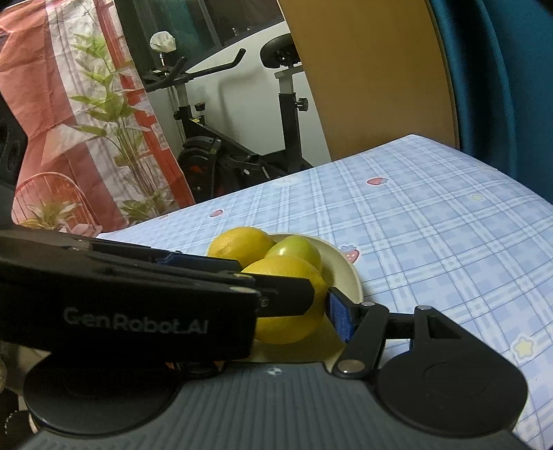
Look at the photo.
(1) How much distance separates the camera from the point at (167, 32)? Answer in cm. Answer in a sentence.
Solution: In camera coordinates, the point at (167, 32) has a depth of 124.7 cm.
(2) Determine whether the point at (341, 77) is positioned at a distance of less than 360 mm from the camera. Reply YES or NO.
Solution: NO
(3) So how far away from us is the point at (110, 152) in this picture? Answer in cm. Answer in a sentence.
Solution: Relative to the camera, the point at (110, 152) sits at a depth of 92.5 cm.
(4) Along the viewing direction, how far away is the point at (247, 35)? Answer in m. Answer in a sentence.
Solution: The estimated depth of the point at (247, 35) from the camera is 1.031 m.
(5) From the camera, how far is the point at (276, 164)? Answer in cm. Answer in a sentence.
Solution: The estimated depth of the point at (276, 164) from the camera is 107.4 cm.
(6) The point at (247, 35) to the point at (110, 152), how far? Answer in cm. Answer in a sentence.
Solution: The distance of the point at (247, 35) from the point at (110, 152) is about 87.1 cm.
